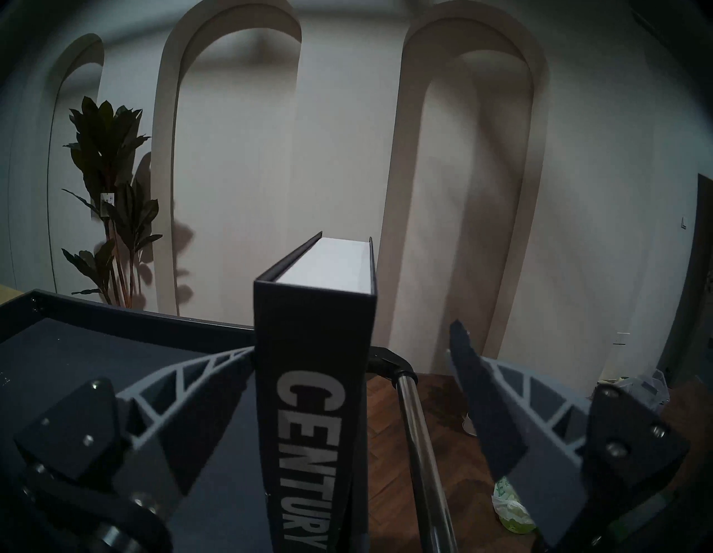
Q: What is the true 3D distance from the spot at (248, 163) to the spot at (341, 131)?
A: 1.9 feet
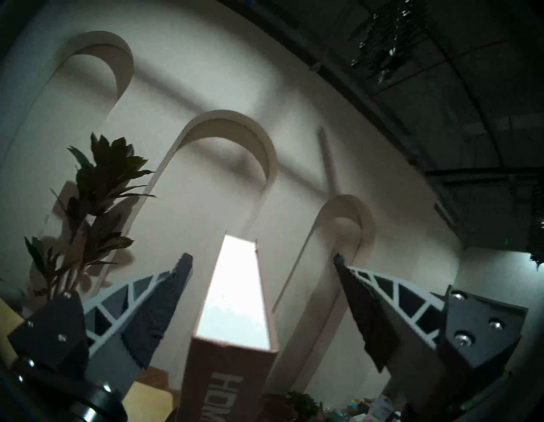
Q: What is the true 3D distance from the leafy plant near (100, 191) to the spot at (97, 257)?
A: 1.4 feet
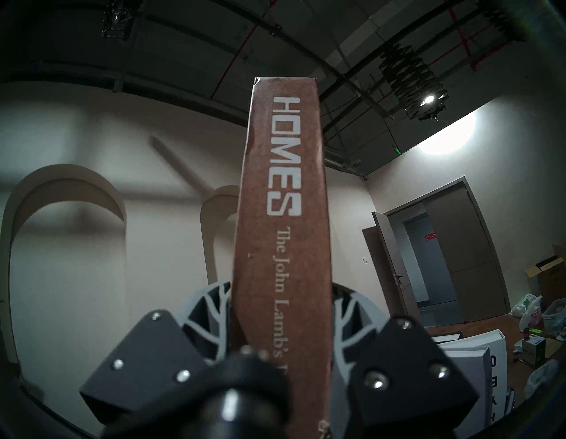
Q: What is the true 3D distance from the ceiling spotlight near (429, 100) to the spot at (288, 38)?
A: 3.7 feet
